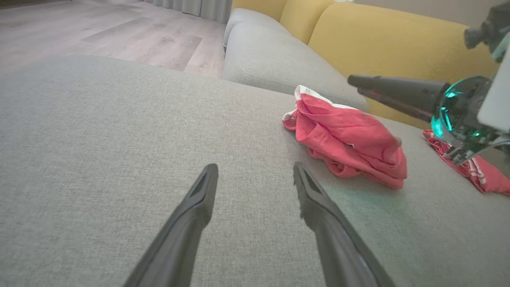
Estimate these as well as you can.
(1) longest dimension the garment at column 350, row 140
In inches, please. Round it.
Solution: 7
(2) narrower than 8 inches, the garment at column 350, row 140?
Solution: Yes.
(3) From the camera, how far is the garment at column 350, row 140 (inches)? Round it.
Solution: 9
